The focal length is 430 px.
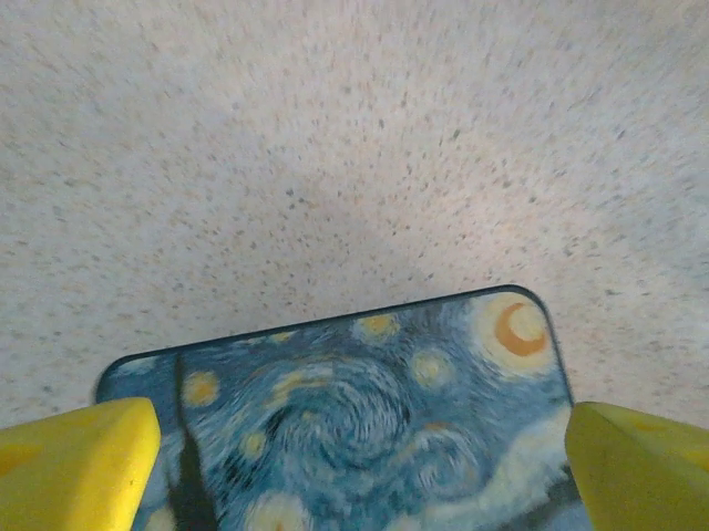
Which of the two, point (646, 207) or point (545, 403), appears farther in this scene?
point (646, 207)

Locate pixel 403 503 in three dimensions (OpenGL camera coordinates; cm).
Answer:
(1.7, -8.3, -14.8)

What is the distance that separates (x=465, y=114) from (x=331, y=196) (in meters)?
0.100

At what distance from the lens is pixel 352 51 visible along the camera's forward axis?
0.925 feet

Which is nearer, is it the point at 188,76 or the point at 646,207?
the point at 646,207

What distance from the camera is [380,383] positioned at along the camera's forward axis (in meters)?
0.158

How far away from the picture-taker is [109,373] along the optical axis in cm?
15.9

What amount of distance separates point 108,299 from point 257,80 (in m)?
0.162

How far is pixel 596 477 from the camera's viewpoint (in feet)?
0.270

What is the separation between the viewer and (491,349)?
0.527 feet

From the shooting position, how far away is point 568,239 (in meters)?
0.250

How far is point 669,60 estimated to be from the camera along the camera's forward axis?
0.917 feet

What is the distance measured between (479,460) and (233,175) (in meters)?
0.202

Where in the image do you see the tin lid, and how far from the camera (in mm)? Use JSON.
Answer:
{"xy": [366, 409], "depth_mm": 155}

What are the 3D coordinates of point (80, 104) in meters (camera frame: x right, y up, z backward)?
(-0.175, 0.103, -0.273)

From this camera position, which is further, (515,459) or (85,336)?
(85,336)

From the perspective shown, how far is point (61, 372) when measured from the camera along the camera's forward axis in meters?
0.232

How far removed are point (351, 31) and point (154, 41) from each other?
13.2cm
